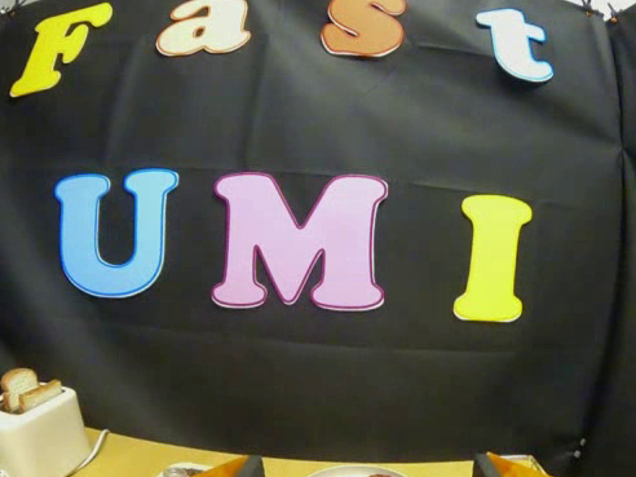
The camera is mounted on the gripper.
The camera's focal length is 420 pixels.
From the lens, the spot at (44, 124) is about 88.5 cm away.
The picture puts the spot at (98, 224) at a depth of 85.3 cm.
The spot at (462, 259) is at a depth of 84.2 cm.
